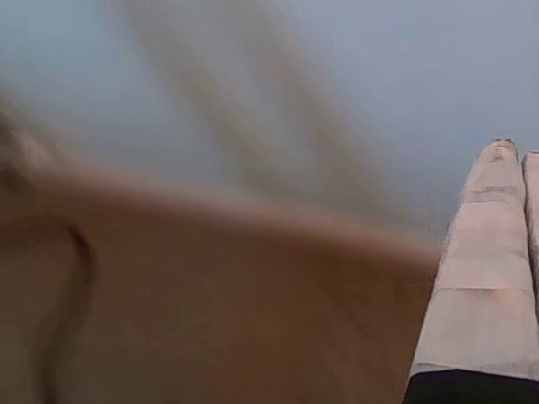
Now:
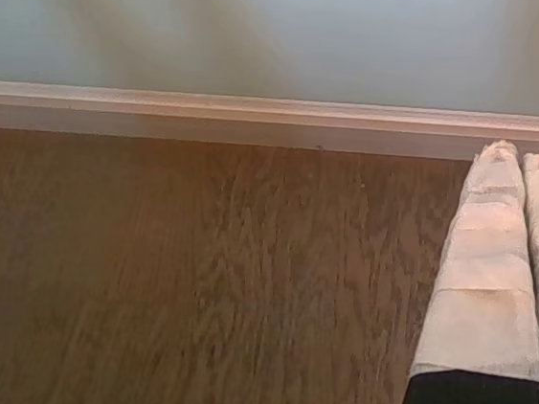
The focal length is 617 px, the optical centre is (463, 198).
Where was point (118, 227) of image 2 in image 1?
[240, 324]
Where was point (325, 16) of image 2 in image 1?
[451, 185]
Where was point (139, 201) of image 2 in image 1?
[261, 301]
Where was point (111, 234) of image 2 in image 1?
[233, 330]
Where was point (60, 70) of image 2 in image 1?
[211, 180]
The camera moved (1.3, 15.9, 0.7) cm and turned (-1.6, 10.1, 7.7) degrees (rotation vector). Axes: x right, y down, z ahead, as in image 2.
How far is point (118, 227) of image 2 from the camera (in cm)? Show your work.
Same point in image 1: (240, 324)
Lens distortion: small
Corrected for the turn = (240, 324) rotated by (1.6, -10.1, -7.7) degrees = (129, 354)
Disparity in y = 354 - 227 = 127 px
Pixels from centre = 354 - 198 = 156 px
Depth = (focal length · move down - pixels from centre · move ahead) / disparity = (617 · 15.9 - 156 · 0.7) / 127 = (9810.3 - 109.2) / 127 = 9701.1 / 127 = 76.4 cm
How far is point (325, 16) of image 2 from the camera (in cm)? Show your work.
Same point in image 1: (451, 185)
Lens distortion: small
Corrected for the turn = (451, 185) rotated by (1.6, -10.1, -7.7) degrees = (338, 177)
Disparity in y = 177 - 16 = 161 px
Pixels from centre = 177 - 198 = -21 px
Depth = (focal length · move down - pixels from centre · move ahead) / disparity = (617 · 15.9 - (-21) · 0.7) / 161 = (9810.3 - (-14.7)) / 161 = 9825 / 161 = 61.0 cm
